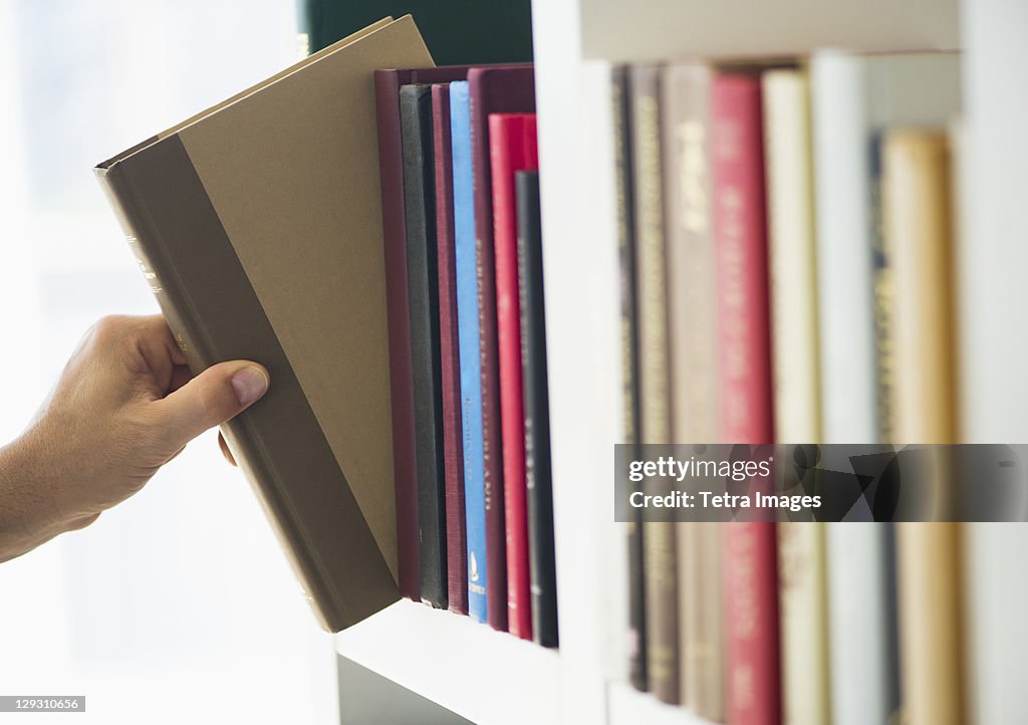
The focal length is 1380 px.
### Distance from camera: which is greater, the pink book @ (506, 167) or the brown hardcover book @ (692, 368)?
pink book

### Estimate how far from the lens the blue book @ (467, 344) is. (in meters) Digits only.
0.589

### What distance separates the black book @ (631, 359) from the camera (meters)? Digits only.
0.494

### Is the red book @ (488, 102) nearer than 1 metre to the camera or not? Return a boolean.
True

### The brown hardcover book @ (692, 368) and the pink book @ (506, 167): distance (meters)? Digits only.
0.136

### Need depth of the spot at pixel (723, 555) from the camera. (in meters) Digits only.
0.478

### Tell me the distance from the camera to the spot at pixel (830, 83). (in meters) Digits only.
0.442

